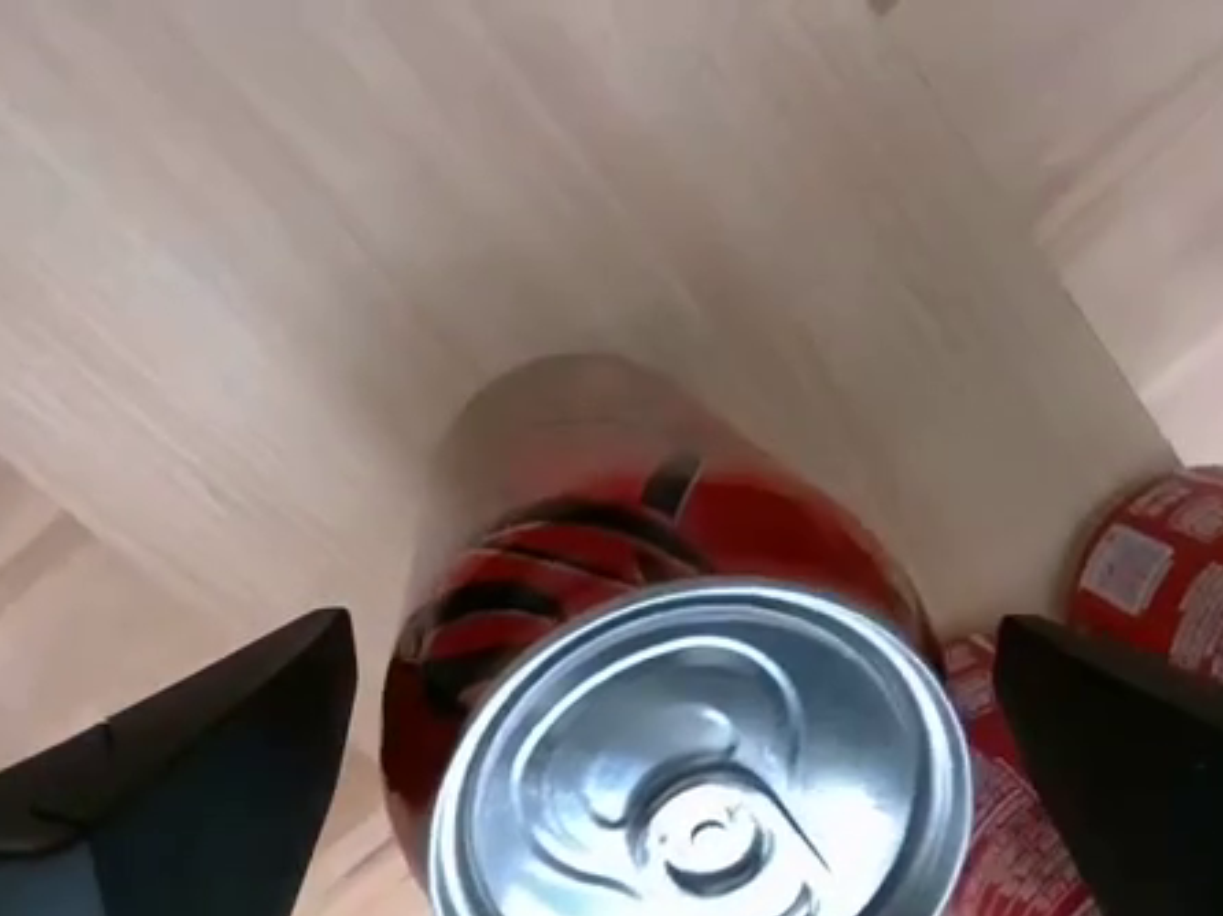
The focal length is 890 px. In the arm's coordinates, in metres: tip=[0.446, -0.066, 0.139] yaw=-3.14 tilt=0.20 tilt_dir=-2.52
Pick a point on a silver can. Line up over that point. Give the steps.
Silver can: at (703, 804)
Going straight down, the gripper lands at: (701, 646)
Gap right in the image: about -0.006 m
Gap up in the image: about -0.005 m
Image right, in the arm's axes = (cos(yaw), sin(yaw)) = (cos(-3.14), sin(-3.14)) = (-1.000, -0.002)
Image up, in the arm's axes = (-sin(yaw), cos(yaw)) = (0.002, -1.000)
Move = gap right * image right + gap up * image up = -0.006 * (-1.000, -0.002) + (-0.005) * (0.002, -1.000) = (0.006, 0.005) m
Goal = tip + move = (0.446, -0.066) + (0.006, 0.005) = (0.452, -0.061) m
Length of the move = sqrt(0.006^2 + 0.005^2) = 0.008 m
Lined up before moving (within 0.02 m)? 0.008 < 0.02, so yes
